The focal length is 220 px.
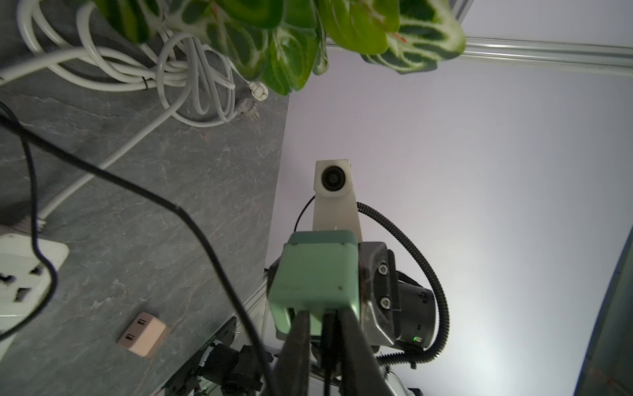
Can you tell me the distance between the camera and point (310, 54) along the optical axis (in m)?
0.121

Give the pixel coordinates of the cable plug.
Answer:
[329, 329]

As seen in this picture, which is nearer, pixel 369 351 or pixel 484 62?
pixel 369 351

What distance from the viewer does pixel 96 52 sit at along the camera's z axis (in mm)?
195

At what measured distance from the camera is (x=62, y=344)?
0.762 feet

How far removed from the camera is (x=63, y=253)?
195 millimetres

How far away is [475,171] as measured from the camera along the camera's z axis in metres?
0.608

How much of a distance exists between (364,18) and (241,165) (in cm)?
42.9

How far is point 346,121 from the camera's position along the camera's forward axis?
0.668 m

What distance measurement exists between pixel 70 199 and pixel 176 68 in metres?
0.171

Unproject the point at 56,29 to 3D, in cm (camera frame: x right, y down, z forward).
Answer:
(-21.7, -12.8, 18.3)

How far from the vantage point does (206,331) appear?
472 mm

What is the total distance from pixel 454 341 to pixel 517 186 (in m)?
0.460

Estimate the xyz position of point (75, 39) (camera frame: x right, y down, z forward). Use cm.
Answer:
(-21.3, -12.7, 19.4)

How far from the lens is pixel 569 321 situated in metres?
0.596

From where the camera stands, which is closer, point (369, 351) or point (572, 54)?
point (369, 351)

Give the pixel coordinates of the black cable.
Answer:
(175, 209)

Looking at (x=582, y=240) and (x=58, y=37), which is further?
(x=582, y=240)

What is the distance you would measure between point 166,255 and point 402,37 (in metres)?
0.391

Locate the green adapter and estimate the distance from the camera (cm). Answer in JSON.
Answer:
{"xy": [315, 270], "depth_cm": 9.9}
